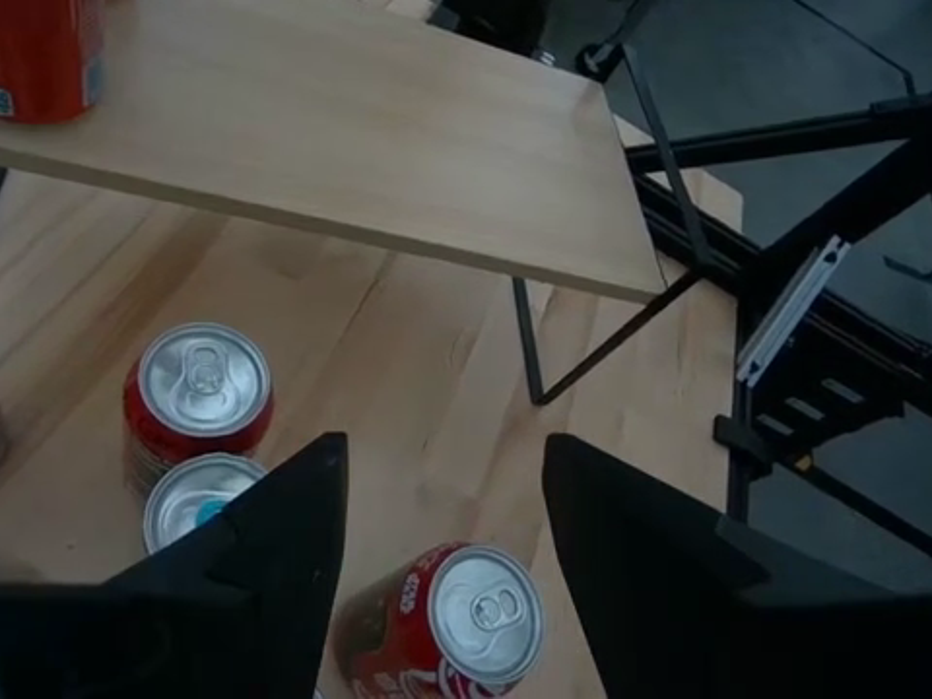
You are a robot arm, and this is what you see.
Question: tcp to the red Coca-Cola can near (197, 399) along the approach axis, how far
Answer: 14.2 cm.

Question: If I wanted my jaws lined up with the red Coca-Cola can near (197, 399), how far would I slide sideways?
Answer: Left 9.2 cm.

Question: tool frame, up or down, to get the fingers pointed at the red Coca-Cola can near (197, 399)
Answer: Down.

